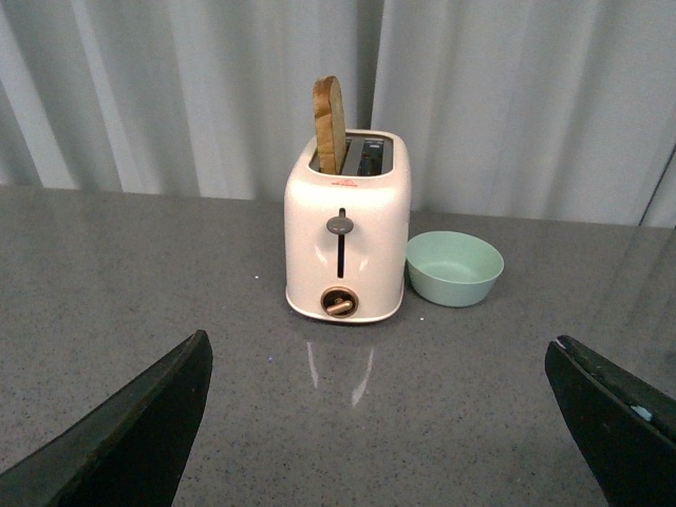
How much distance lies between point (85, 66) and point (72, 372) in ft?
1.645

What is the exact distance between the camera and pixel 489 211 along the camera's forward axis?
2.380 feet

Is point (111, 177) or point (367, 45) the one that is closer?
point (367, 45)

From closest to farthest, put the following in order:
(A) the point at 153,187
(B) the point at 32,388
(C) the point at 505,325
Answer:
(B) the point at 32,388, (C) the point at 505,325, (A) the point at 153,187

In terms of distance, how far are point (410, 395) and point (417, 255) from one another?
214 millimetres

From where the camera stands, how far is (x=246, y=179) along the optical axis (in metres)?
0.740

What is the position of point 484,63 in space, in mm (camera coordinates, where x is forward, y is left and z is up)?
(593, -208, 277)

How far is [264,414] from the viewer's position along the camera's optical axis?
37.0 centimetres

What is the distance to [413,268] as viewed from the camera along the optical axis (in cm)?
49.4

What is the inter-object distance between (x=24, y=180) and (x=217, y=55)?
484mm

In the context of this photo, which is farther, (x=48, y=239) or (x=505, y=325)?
(x=48, y=239)

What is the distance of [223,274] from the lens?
0.558 meters

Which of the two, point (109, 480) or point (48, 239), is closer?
point (109, 480)

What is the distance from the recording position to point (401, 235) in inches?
16.30

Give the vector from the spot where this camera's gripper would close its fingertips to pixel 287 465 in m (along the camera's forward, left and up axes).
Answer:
(0.228, 0.048, -0.140)

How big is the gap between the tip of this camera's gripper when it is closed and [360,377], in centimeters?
32.2

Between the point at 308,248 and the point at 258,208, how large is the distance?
1.150 ft

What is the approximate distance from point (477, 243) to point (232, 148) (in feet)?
1.388

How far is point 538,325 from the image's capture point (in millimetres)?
479

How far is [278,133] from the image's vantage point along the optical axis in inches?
27.40

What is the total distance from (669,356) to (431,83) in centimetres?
45.8

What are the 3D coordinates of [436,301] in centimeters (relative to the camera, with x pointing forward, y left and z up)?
(50.0, -11.7, -5.0)

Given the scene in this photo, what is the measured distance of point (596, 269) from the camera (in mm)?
586

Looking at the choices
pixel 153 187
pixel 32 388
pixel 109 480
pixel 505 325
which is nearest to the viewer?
pixel 109 480

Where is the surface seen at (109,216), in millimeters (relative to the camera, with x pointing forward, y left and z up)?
(703, 383, 73)

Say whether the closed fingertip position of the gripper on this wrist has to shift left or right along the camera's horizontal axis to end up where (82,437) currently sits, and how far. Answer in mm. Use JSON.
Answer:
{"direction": "left", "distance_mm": 49}

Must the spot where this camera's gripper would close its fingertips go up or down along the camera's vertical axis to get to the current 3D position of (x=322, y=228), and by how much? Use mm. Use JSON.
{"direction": "up", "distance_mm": 50}
